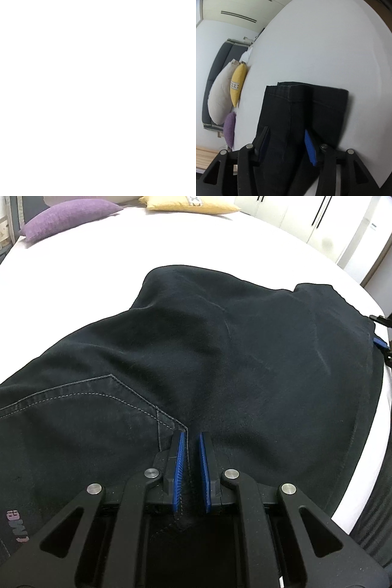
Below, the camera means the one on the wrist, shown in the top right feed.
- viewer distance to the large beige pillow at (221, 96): 0.970 metres
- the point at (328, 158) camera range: 0.062 metres
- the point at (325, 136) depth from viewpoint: 0.104 metres
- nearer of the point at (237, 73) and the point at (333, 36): the point at (333, 36)
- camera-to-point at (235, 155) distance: 0.061 metres
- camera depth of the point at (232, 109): 1.081 metres
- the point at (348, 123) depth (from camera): 0.096 metres
